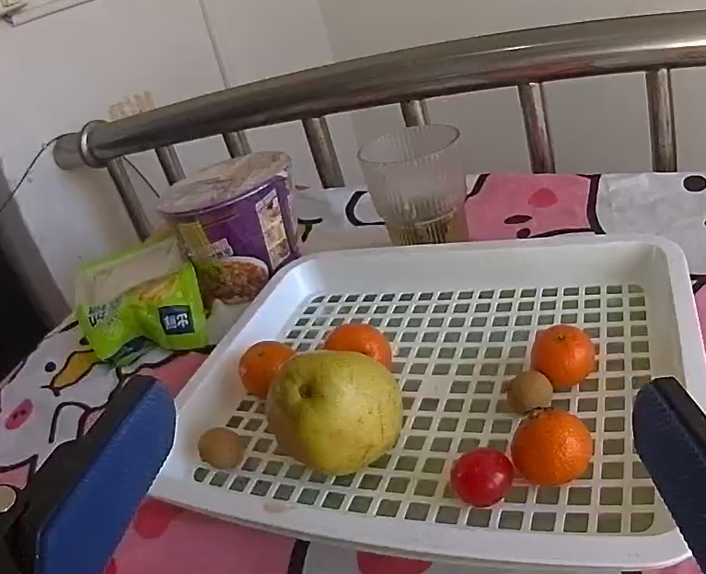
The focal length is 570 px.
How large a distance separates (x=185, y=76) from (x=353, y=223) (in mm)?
844

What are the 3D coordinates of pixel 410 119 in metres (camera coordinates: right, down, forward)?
(0.067, -0.198, 0.649)

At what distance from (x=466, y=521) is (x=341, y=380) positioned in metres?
0.09

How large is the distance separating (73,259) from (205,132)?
42.5 cm

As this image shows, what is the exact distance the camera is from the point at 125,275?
512 millimetres

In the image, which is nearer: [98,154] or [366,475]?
[366,475]

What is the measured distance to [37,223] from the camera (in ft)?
2.99

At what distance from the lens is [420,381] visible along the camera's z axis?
355mm

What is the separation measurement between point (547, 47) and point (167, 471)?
1.710 ft

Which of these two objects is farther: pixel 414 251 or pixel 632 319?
pixel 414 251

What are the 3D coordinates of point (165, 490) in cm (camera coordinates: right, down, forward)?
(-10.6, 11.6, 29.2)

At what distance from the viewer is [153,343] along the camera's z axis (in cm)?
48.2

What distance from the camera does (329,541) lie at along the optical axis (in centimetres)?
24.4

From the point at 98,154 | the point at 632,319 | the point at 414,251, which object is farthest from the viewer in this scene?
the point at 98,154

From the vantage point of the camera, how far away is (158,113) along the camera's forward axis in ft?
2.62

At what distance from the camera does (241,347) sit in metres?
0.41

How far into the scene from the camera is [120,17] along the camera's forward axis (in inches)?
40.33

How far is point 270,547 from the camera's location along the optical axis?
0.29 meters

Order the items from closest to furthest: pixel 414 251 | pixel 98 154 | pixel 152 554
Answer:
1. pixel 152 554
2. pixel 414 251
3. pixel 98 154

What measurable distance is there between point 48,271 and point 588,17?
1479mm

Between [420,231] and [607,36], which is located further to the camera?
[607,36]

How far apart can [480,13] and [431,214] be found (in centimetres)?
130.4

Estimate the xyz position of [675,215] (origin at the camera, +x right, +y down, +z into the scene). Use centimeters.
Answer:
(28.2, -5.7, 43.8)
